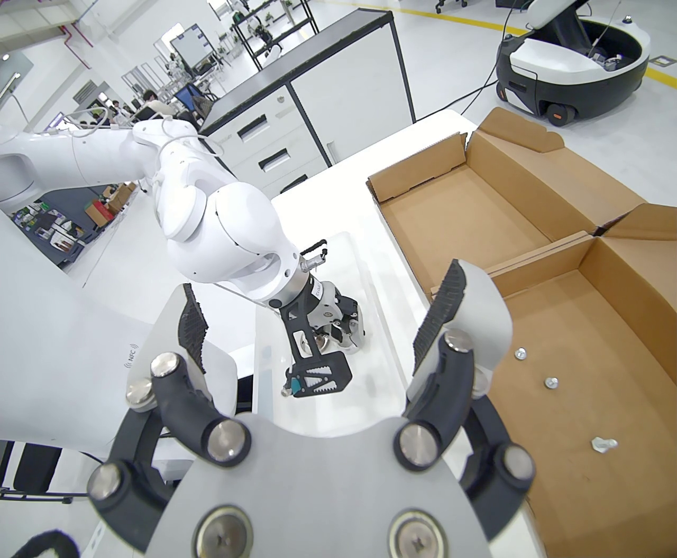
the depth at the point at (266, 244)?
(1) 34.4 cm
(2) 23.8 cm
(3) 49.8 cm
2
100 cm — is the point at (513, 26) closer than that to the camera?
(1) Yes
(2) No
2
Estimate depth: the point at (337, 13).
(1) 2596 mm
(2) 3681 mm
2
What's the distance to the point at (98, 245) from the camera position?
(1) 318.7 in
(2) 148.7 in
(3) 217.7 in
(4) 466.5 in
2
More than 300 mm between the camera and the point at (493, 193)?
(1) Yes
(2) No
1
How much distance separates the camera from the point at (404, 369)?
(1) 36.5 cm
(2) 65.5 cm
1
